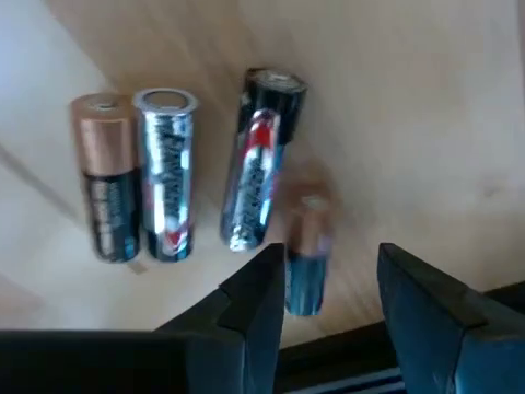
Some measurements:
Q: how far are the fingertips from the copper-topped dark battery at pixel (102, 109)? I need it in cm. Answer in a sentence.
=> Distance from the claw tips to the copper-topped dark battery at pixel (102, 109) is estimated at 7.3 cm.
